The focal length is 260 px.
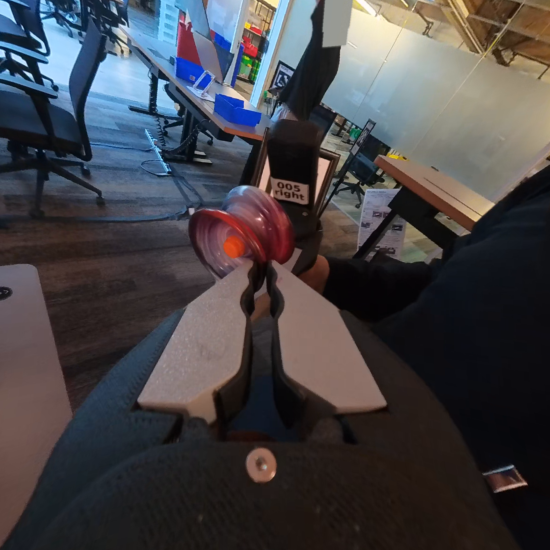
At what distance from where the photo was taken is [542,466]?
5.63 inches

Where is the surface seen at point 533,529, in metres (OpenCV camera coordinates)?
(0.132, 0.131, 0.132)

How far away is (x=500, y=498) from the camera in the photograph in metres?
0.144

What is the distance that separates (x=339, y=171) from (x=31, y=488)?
15.879 ft

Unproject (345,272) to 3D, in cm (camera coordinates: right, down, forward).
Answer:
(9.8, -0.2, 36.3)

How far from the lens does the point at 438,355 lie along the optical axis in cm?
21.5

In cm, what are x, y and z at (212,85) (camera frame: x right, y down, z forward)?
(-58.9, -176.9, 246.6)

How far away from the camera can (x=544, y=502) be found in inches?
5.33

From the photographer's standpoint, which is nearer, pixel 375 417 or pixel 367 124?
pixel 375 417

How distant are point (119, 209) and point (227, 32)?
4.762m

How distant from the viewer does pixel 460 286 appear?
0.236m

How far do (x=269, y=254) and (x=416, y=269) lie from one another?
1.084 feet

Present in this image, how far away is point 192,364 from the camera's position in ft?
0.238

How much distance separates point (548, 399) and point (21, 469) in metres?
0.579

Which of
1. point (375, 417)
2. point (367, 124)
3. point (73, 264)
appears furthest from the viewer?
point (367, 124)

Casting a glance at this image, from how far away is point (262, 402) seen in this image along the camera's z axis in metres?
0.331

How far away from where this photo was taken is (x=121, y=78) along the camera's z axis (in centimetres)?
397.2

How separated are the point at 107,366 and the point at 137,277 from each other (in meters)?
0.587

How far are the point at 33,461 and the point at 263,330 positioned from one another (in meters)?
1.342

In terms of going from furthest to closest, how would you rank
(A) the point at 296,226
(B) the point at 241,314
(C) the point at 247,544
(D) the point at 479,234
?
(D) the point at 479,234, (A) the point at 296,226, (B) the point at 241,314, (C) the point at 247,544

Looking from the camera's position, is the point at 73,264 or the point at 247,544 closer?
the point at 247,544

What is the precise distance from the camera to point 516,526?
0.136 m
